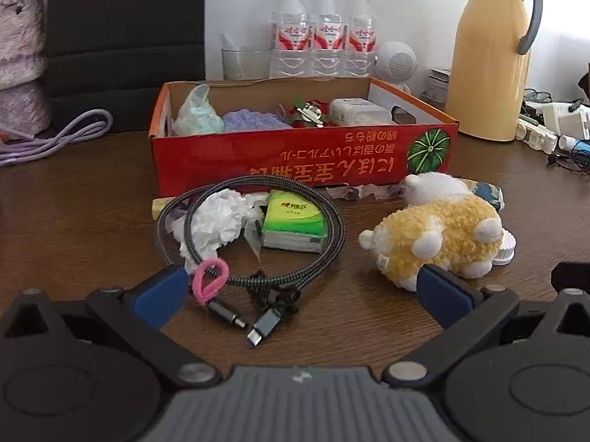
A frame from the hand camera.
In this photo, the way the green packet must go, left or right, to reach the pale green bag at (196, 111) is left.
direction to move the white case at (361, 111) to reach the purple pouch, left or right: left
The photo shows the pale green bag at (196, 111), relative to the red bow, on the left.
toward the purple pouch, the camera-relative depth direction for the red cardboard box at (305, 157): farther
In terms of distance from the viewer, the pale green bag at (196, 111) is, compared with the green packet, farther.
